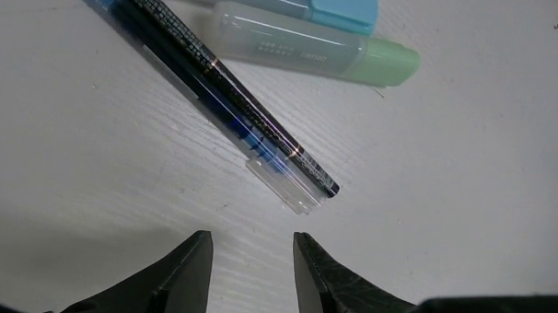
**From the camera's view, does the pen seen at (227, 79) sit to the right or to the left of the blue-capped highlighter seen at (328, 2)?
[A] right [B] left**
B

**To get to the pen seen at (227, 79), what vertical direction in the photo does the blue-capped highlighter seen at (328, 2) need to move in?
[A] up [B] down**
B

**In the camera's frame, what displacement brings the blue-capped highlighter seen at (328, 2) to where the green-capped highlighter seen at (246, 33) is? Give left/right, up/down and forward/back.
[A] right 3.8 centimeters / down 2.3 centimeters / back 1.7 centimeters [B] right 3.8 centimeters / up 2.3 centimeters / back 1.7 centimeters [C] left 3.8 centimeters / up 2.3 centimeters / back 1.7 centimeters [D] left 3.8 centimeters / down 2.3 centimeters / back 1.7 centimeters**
D

